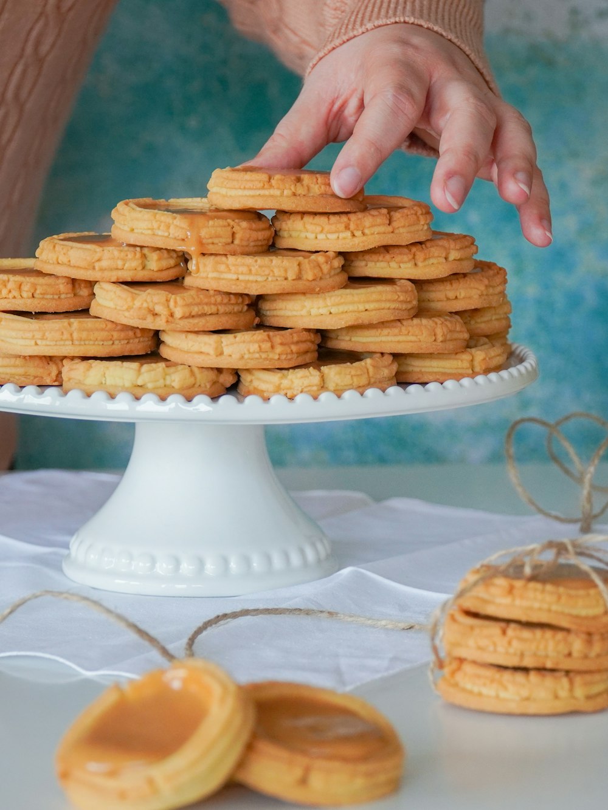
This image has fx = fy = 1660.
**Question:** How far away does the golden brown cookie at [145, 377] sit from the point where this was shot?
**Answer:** 61.6 centimeters.

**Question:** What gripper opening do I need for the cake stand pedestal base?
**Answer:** 9.2 centimeters.

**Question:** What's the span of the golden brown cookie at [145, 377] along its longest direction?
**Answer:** 6.4 centimeters.

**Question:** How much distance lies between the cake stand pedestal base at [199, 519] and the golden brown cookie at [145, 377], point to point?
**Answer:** 7.4 centimeters.

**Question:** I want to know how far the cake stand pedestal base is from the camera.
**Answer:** 66.0 centimeters.

